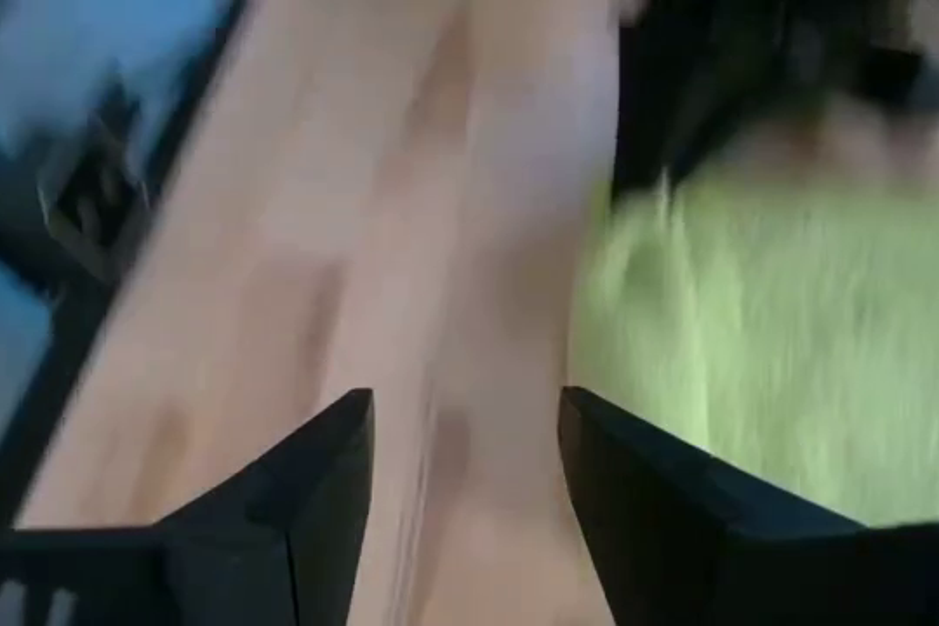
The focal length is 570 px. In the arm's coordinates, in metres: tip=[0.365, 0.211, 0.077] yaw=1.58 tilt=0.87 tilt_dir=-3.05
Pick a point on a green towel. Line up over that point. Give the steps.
Green towel: pixel (771, 306)
Where the gripper would land: (474, 499)
Error right in the picture ≈ 0.112 m
Error up in the picture ≈ 0.065 m
Picture right, in the arm's axes = (cos(yaw), sin(yaw)) = (cos(1.58), sin(1.58)) = (-0.009, 1.000)
Picture up, in the arm's axes = (-sin(yaw), cos(yaw)) = (-1.000, -0.009)
Move = error right × picture right + error up × picture up = 0.112 × (-0.009, 1.000) + 0.065 × (-1.000, -0.009) = (-0.066, 0.111) m
Goal = tip + move = (0.365, 0.211) + (-0.066, 0.111) = (0.299, 0.322) m
Length of the move = √((-0.066)² + 0.111²) = 0.129 m
Lined up to begin with (within 0.02 m)? 0.129 ≥ 0.02, so no
